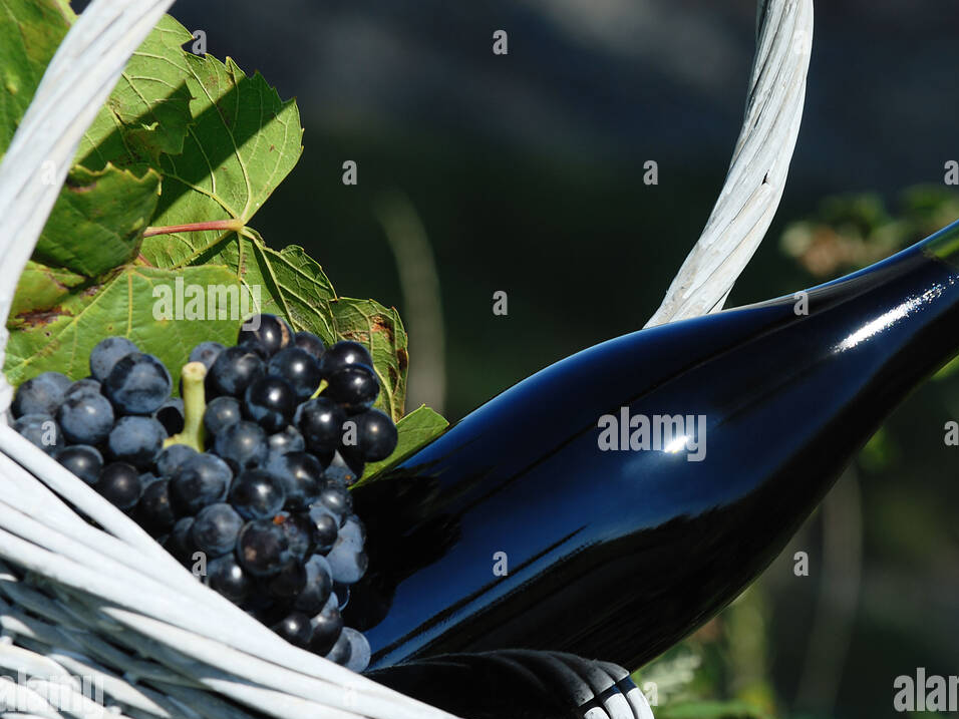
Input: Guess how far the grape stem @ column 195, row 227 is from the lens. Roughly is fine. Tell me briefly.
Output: Roughly 45 centimeters from the viewpoint.
